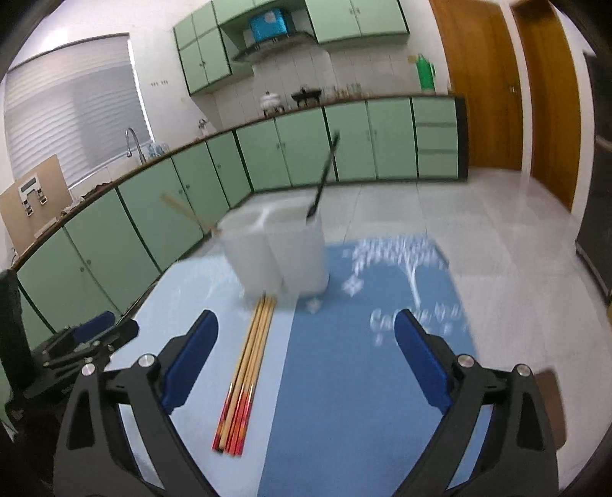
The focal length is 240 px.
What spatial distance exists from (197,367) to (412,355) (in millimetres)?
93

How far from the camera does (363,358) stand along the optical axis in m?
0.24

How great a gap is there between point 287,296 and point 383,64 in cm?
243.0

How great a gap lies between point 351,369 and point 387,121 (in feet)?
6.21

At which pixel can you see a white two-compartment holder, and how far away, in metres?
(275,256), 0.314 metres

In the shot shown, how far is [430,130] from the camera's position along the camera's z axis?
150.9 cm

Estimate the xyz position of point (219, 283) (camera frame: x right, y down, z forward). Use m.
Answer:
(-0.163, 0.064, 0.415)

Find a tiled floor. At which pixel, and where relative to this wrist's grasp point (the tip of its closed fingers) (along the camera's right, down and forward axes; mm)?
(478, 229), offset (1042, -160, 1012)

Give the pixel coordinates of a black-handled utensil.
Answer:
[324, 176]

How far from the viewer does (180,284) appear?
0.44 metres

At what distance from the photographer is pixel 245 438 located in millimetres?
182

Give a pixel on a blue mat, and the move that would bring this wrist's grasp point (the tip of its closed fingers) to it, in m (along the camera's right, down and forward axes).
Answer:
(344, 382), offset (0.040, 0.106, 0.092)

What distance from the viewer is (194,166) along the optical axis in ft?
5.39

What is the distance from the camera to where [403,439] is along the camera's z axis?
0.15 metres

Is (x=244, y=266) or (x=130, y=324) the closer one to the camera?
(x=130, y=324)

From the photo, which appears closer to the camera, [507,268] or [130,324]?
[130,324]

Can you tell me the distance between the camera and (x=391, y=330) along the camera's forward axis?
0.26 meters

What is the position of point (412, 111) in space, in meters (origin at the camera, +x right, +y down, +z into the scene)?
(0.835, -1.084, 1.470)

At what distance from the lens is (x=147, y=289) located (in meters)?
1.31

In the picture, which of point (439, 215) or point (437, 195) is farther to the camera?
point (437, 195)

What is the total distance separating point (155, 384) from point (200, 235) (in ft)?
6.10

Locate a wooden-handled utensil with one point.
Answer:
(187, 212)
